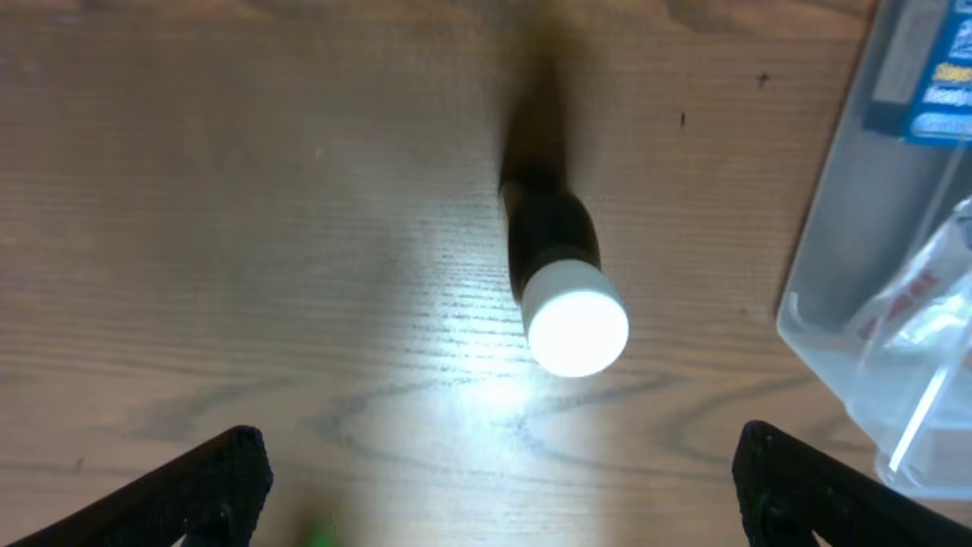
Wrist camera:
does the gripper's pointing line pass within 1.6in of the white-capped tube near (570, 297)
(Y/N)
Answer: Y.
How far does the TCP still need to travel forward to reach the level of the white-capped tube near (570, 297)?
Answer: Approx. 4.9cm.
